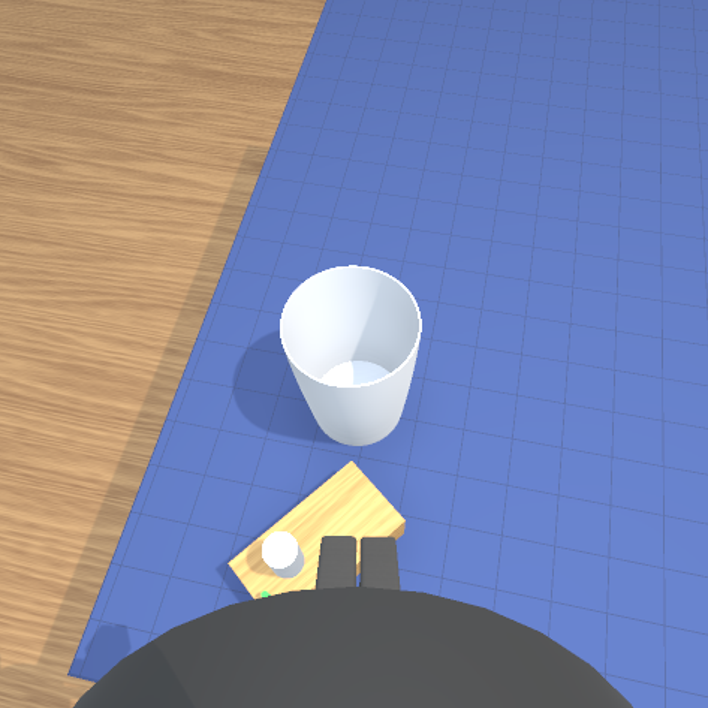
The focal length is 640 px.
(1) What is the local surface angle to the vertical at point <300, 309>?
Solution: 2 deg
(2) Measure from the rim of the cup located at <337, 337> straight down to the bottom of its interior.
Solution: 130 mm
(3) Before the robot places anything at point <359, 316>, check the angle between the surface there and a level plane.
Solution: 86 deg
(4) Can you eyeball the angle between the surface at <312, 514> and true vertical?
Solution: 90 deg
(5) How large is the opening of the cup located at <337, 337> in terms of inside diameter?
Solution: 95 mm
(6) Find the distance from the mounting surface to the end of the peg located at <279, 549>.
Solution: 41 mm
